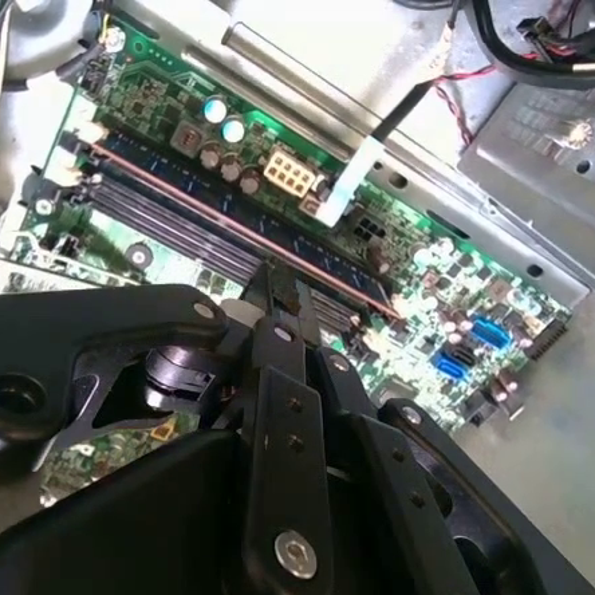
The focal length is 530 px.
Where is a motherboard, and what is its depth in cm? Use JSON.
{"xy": [176, 184], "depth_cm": 19.0}
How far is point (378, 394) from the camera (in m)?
0.278
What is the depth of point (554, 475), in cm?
23.3
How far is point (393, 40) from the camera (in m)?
0.208
